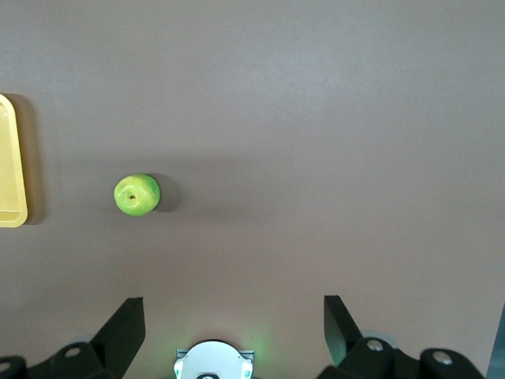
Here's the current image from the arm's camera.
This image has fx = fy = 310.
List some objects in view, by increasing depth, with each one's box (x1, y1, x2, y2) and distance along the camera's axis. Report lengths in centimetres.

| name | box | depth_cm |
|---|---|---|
| green apple | [114, 174, 160, 216] | 56.3 |
| yellow tray | [0, 94, 28, 227] | 63.4 |

